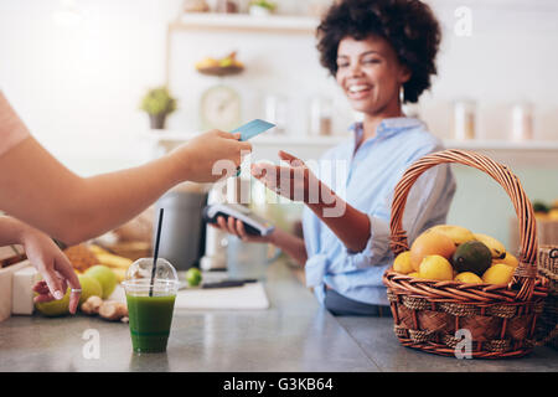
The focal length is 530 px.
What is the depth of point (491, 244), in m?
0.895
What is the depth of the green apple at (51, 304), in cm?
105.1
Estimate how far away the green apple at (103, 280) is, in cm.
122.2
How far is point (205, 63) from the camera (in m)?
2.521
